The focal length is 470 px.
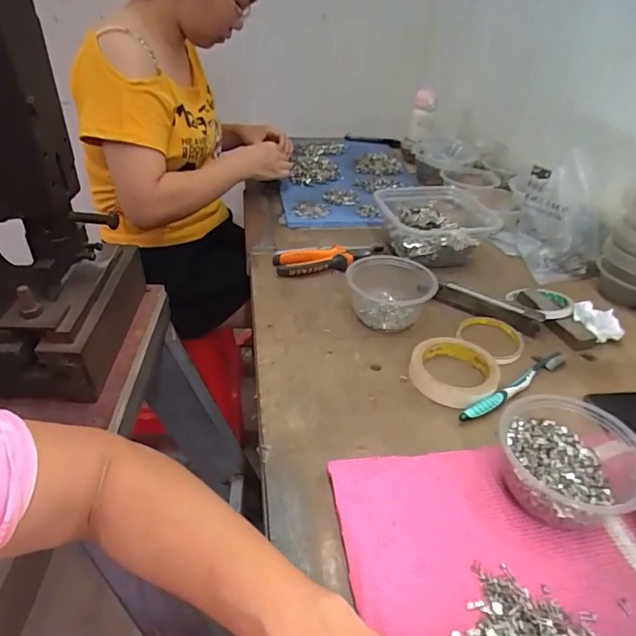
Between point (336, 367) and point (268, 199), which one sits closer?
point (336, 367)

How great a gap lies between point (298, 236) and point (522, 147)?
56.7 cm

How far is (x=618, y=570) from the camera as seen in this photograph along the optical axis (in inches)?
14.30

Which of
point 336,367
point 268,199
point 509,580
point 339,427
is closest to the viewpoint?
point 509,580

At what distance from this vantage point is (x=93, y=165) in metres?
0.850

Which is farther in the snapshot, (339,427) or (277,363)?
(277,363)

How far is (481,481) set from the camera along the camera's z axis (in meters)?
0.420

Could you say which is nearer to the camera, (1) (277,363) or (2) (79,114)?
(1) (277,363)

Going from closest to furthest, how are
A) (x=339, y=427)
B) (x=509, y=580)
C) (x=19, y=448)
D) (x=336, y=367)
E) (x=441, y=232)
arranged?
1. (x=19, y=448)
2. (x=509, y=580)
3. (x=339, y=427)
4. (x=336, y=367)
5. (x=441, y=232)

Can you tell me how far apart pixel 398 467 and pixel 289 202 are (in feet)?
1.913

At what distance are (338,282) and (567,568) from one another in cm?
44.5

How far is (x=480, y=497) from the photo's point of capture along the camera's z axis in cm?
40.8

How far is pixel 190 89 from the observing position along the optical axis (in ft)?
2.869

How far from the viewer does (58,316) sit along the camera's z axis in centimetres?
50.7

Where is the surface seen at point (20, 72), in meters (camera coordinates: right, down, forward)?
(-0.265, -0.219, 0.415)

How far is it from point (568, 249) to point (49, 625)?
3.975 ft

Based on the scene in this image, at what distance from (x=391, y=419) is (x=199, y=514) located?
0.808 feet

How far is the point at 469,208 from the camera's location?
2.874 ft

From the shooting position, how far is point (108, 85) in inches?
28.58

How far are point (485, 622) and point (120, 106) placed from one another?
80.1 centimetres

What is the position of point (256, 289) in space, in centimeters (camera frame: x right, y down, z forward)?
(-8.9, -4.2, 67.1)

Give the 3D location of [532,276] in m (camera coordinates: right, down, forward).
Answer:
(0.343, -0.066, 0.744)

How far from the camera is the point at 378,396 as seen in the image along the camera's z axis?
515 mm
